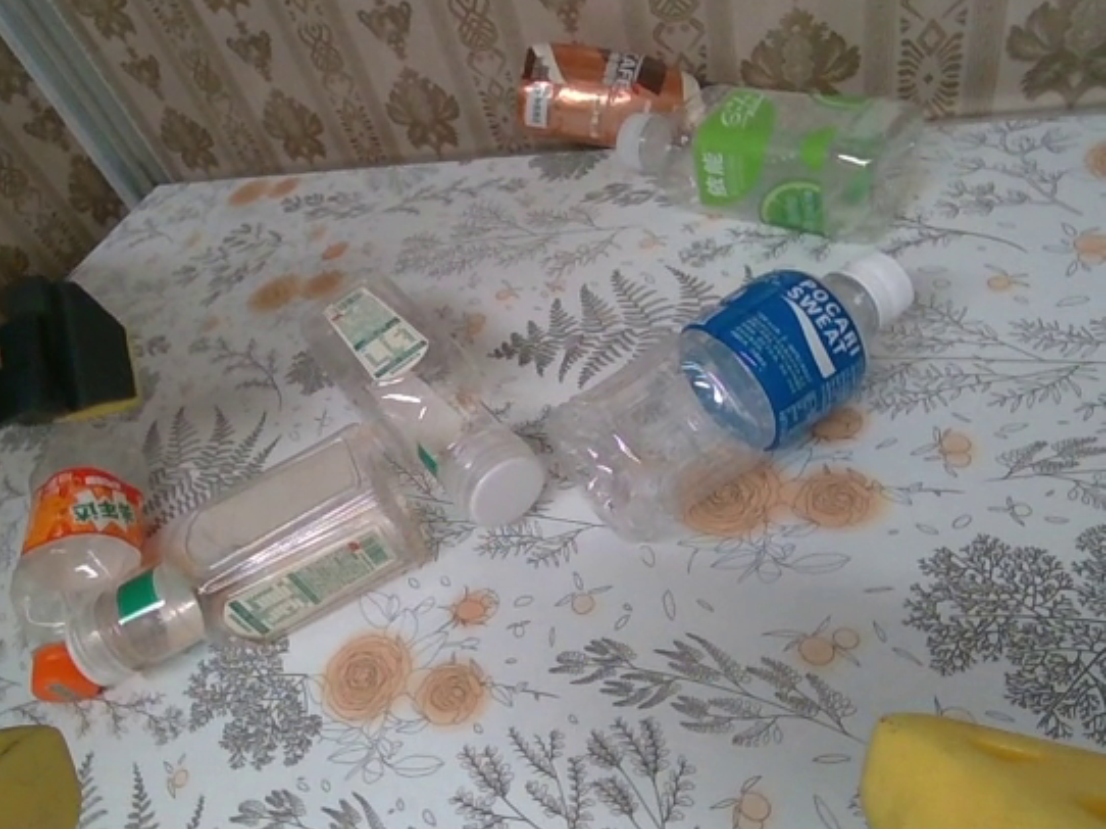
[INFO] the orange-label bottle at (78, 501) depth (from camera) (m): 0.41
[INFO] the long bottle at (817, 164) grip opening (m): 0.06
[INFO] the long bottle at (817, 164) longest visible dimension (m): 0.16
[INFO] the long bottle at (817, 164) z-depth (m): 0.38
